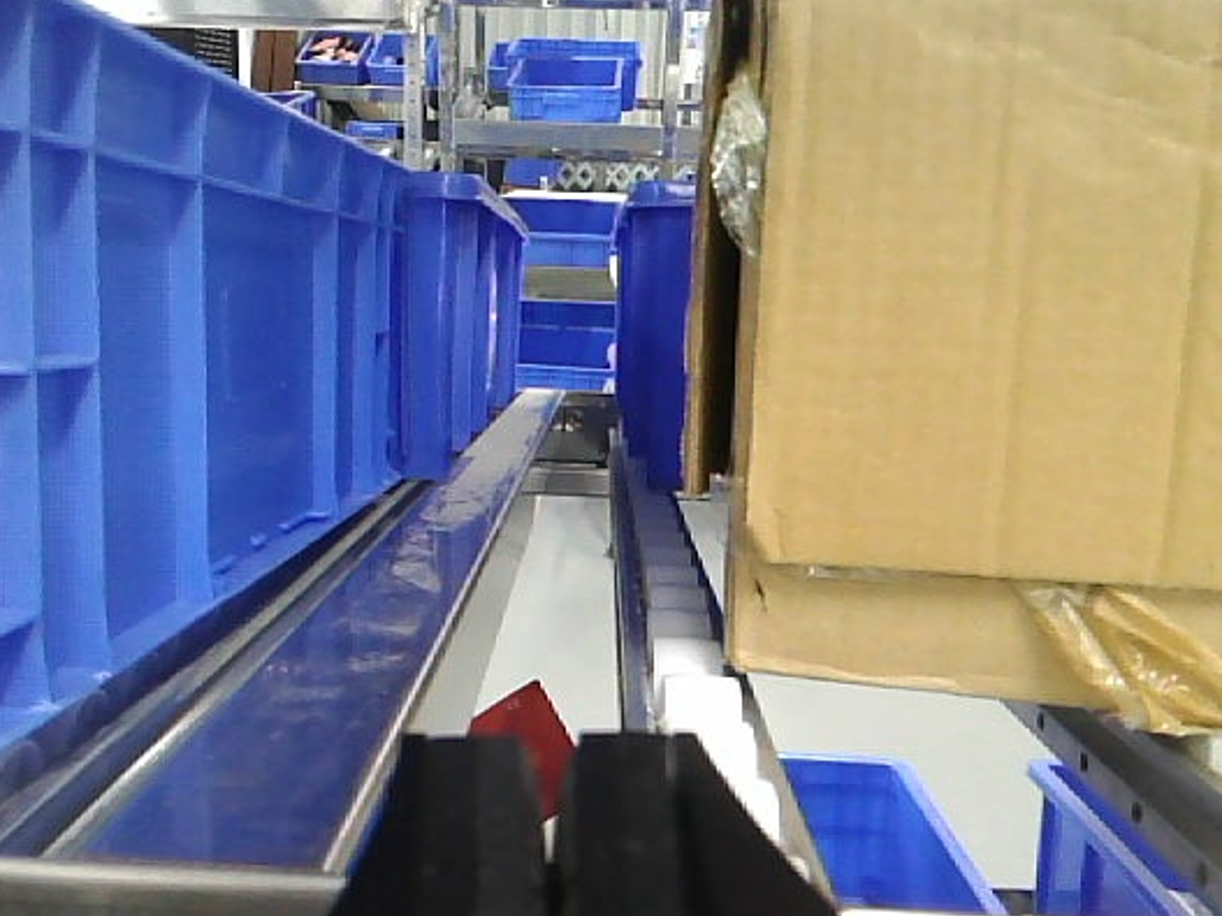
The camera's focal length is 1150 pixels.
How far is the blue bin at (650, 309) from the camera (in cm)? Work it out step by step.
Physical span ≈ 15.2 cm
Endpoints: (644, 457), (656, 183)
Span in the image = √((656 − 644)² + (457 − 183)²) = 274 px
Distance from the camera = focal length × physical span / span in the image = 1150 × 15.2 / 274 = 63.8 cm
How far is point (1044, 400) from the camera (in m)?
0.294
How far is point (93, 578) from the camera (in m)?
0.275
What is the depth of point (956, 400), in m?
0.297
